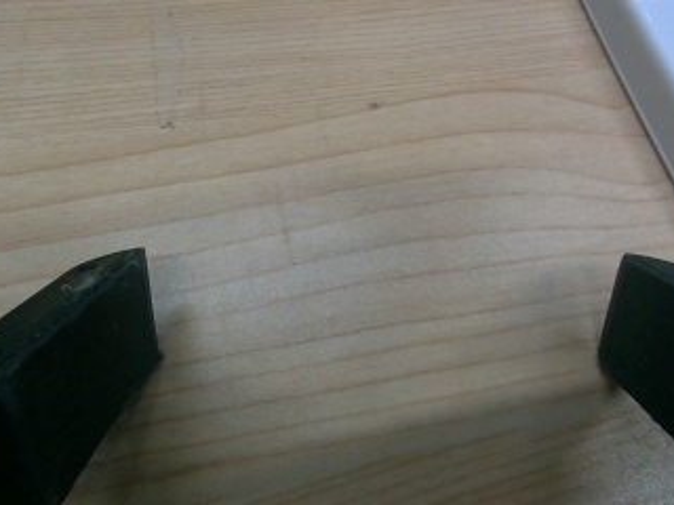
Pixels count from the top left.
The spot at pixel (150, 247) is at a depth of 11 centimetres.
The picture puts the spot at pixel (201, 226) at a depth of 11 centimetres.
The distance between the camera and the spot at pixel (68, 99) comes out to 12 centimetres.
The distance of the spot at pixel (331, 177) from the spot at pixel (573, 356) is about 7 centimetres.
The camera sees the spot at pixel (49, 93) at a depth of 12 centimetres.
